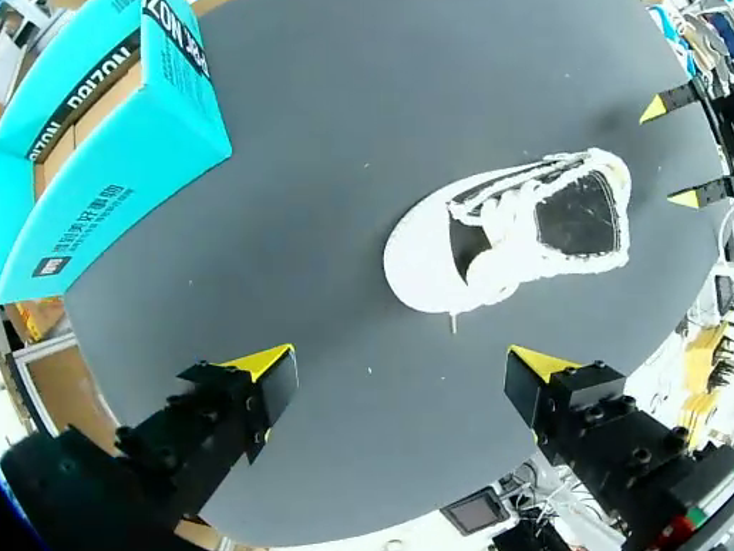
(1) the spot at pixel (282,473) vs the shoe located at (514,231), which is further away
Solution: The spot at pixel (282,473).
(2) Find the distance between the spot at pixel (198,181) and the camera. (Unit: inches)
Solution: About 10.0 inches from the camera.
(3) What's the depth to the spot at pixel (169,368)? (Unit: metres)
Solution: Roughly 0.272 metres.
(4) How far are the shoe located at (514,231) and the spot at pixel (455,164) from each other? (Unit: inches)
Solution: Just about 4.2 inches.
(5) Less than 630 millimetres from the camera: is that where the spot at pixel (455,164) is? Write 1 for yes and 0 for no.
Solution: 1
